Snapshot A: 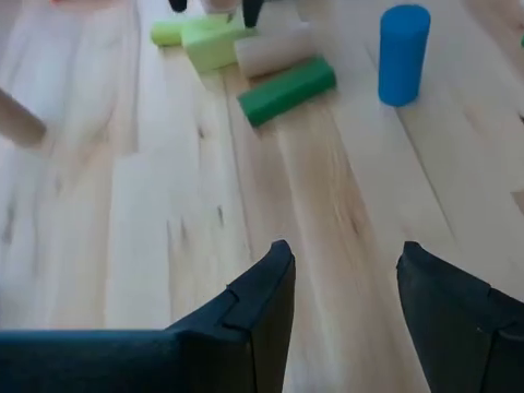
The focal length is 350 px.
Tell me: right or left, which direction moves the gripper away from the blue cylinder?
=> left
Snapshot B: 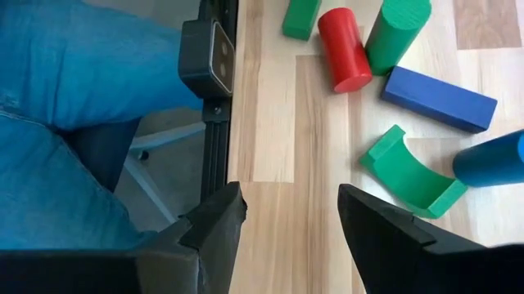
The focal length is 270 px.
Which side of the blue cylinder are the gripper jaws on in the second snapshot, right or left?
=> left
